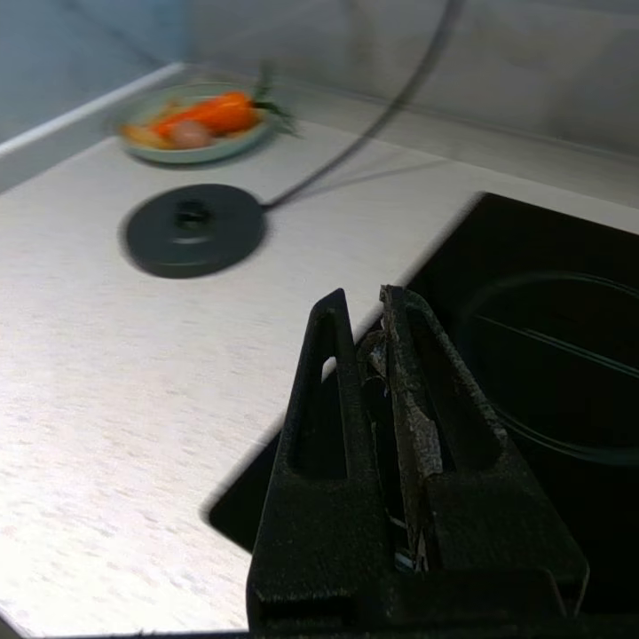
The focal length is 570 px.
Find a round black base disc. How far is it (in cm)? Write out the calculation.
Pixel: (197, 227)
Endpoints: (124, 244), (264, 217)
Span in pixels = √((264 - 124)² + (244 - 217)²) = 143 px
True span ≈ 13.4 cm
Depth = focal length × true span / span in pixels = 570 × 13.4 / 143 = 53.4 cm
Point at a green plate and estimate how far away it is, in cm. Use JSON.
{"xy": [193, 94], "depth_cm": 73.4}
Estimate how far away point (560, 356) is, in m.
0.432
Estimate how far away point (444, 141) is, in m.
0.655
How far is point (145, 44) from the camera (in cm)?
77.3
